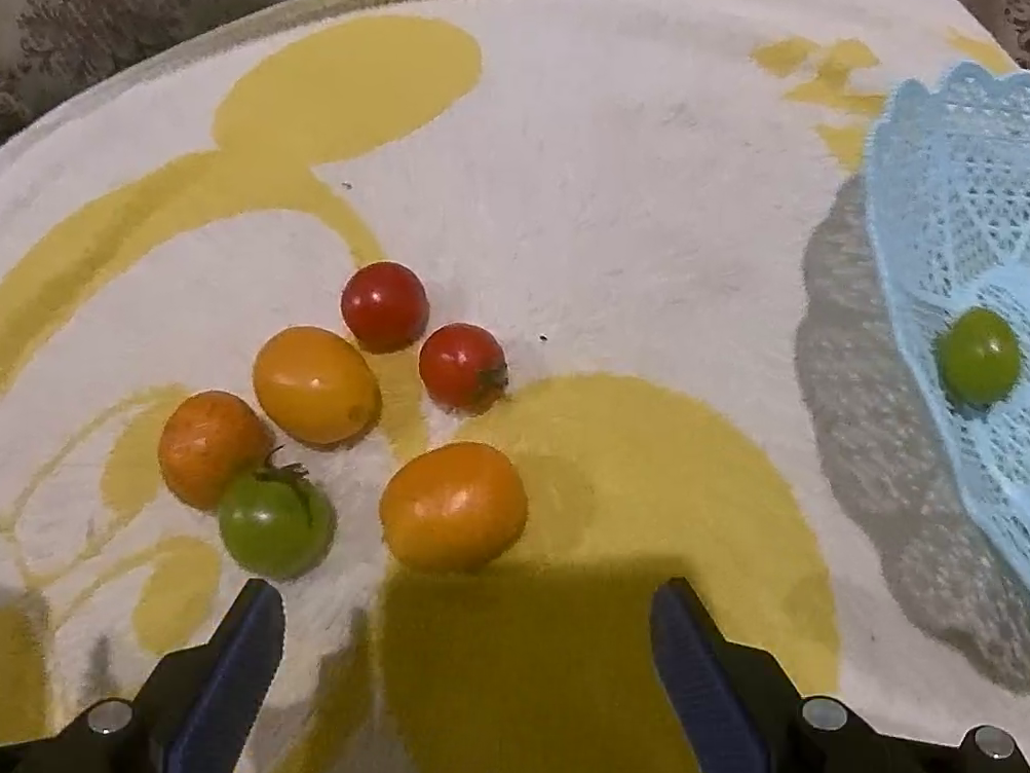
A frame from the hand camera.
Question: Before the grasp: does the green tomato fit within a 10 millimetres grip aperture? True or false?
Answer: false

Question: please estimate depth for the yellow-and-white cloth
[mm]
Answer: 228 millimetres

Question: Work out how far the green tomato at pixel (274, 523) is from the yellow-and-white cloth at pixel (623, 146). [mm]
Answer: 190 millimetres

